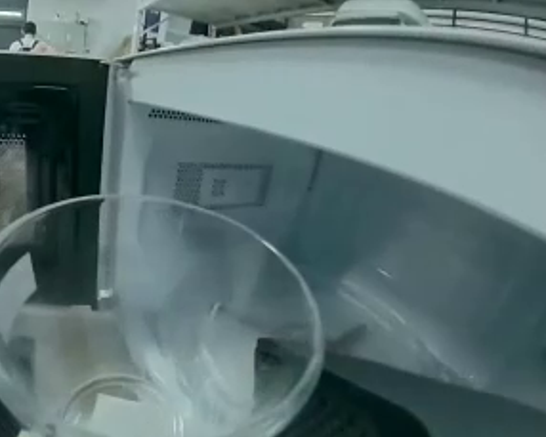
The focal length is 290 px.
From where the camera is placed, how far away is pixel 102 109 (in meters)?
0.177

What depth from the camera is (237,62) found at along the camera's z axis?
0.098 m

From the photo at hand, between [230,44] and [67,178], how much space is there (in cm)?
16.9

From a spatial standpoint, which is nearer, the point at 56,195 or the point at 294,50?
the point at 294,50

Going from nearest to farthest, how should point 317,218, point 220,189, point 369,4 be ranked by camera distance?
point 220,189 → point 317,218 → point 369,4

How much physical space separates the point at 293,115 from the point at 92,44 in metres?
4.944

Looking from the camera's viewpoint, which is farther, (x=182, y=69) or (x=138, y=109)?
(x=138, y=109)

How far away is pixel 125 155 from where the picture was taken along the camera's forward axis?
19.5 centimetres

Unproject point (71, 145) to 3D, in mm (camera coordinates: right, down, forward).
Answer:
(-146, -56, 174)

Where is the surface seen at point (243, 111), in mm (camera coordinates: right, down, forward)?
(-9, -38, 101)

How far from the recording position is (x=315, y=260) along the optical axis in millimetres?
412

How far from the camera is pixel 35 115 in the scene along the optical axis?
150mm

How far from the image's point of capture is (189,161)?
0.267 meters

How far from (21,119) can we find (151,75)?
10.9 cm

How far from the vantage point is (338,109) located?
0.076 m

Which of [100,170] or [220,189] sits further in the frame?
[220,189]

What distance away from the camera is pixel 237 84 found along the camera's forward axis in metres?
0.100

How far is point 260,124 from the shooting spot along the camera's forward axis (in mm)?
96

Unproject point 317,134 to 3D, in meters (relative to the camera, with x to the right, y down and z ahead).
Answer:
(0.013, -0.023, 0.082)

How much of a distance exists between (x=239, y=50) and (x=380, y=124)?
5.8cm

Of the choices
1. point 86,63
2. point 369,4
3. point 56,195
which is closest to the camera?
point 86,63

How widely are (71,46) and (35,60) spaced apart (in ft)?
15.502

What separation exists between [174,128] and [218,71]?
131 mm
